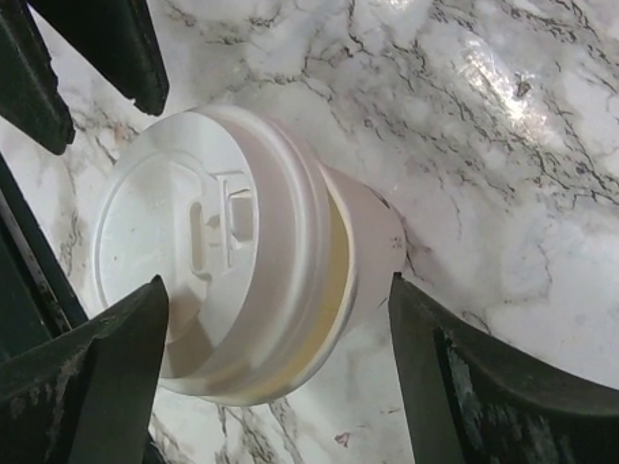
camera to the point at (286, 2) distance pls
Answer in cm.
27.6

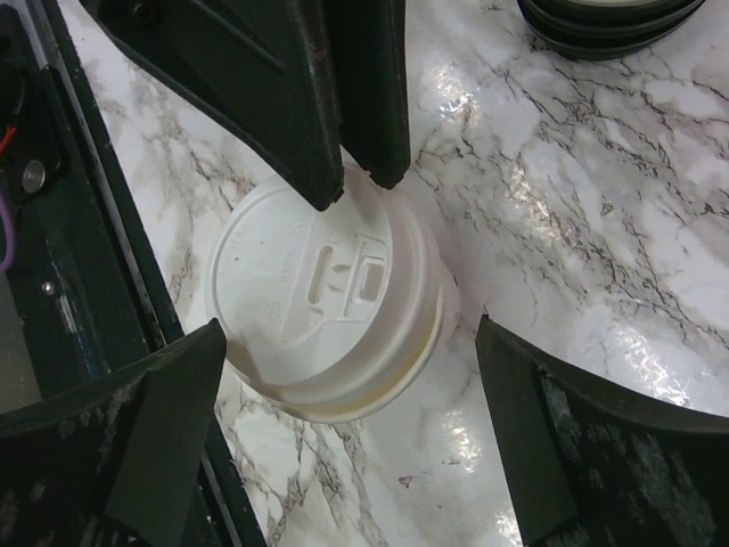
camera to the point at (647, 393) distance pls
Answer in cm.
21.4

